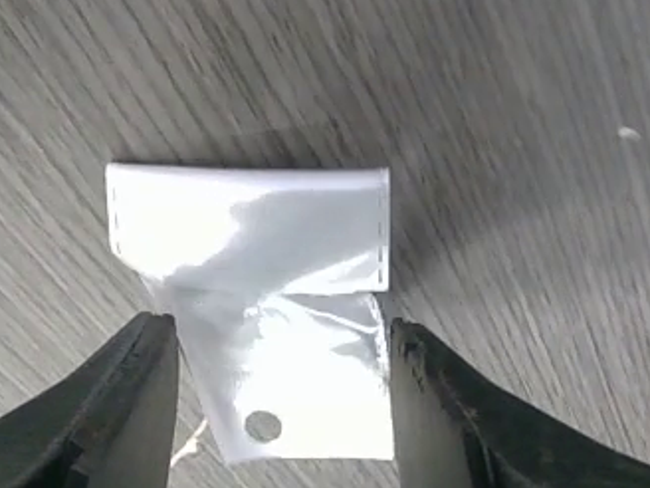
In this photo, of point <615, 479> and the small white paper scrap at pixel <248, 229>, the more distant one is the small white paper scrap at pixel <248, 229>.
